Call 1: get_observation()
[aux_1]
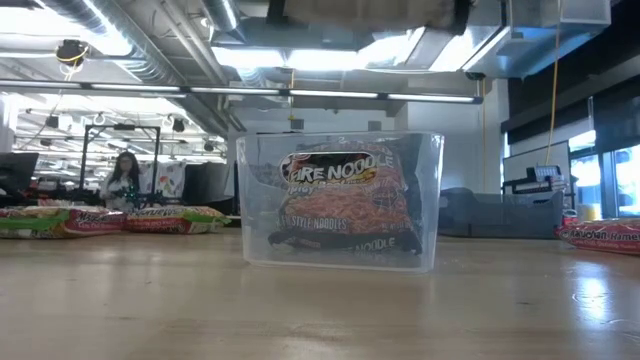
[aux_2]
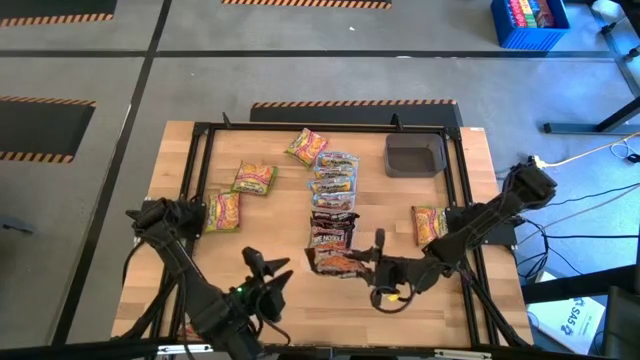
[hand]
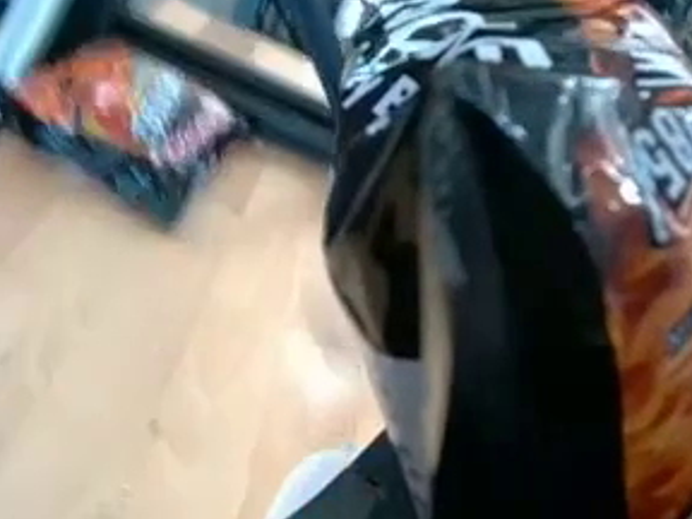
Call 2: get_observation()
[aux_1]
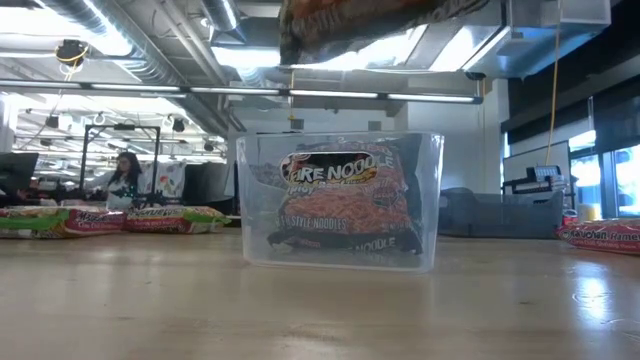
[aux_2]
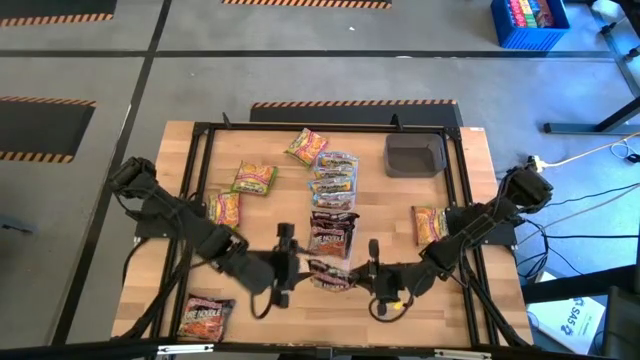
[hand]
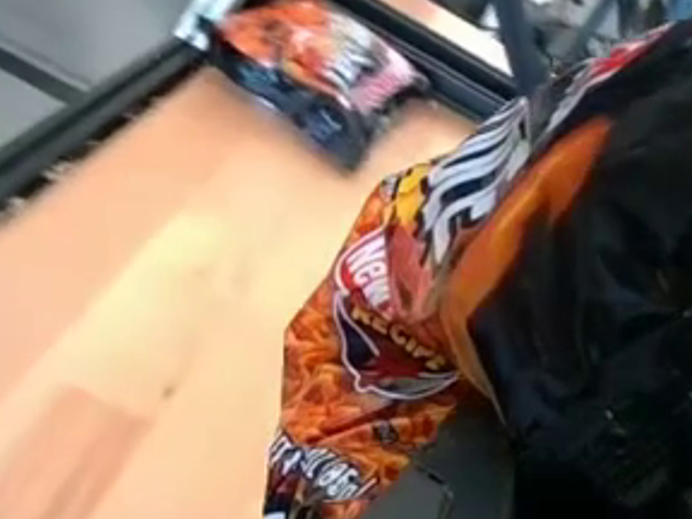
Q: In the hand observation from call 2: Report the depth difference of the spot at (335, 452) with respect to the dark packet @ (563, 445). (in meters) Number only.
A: 0.043
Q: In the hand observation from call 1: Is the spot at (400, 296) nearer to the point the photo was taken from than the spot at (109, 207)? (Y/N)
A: Y.
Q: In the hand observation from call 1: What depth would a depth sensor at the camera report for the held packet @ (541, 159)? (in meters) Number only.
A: 0.054
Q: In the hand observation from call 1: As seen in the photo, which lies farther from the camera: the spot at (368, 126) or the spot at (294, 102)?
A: spot at (294, 102)
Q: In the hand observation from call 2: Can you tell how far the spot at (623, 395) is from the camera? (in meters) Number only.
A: 0.067
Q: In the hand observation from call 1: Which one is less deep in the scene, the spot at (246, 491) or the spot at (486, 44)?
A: spot at (486, 44)
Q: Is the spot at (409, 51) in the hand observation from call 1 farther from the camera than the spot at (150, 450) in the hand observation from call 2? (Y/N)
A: N.
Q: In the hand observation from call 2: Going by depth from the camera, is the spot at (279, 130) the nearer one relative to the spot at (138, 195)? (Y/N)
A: N.
